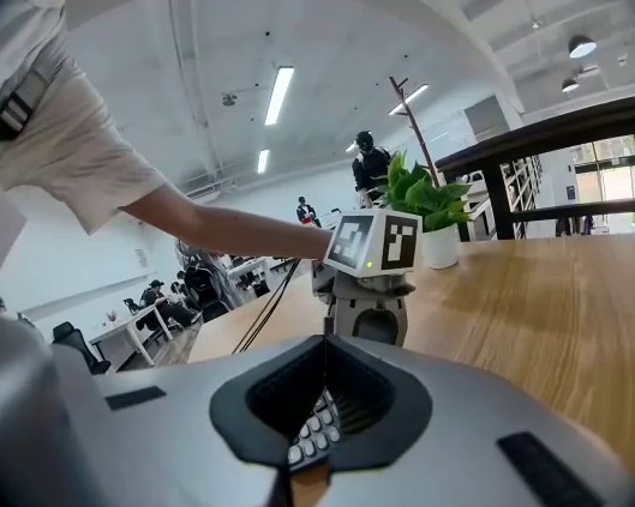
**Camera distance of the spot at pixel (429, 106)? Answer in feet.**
11.9 ft

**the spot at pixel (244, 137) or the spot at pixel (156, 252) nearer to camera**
the spot at pixel (244, 137)

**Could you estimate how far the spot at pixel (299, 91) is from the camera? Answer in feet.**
9.8 ft

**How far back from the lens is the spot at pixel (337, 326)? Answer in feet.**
0.5 ft

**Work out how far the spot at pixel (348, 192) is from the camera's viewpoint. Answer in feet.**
20.7 ft

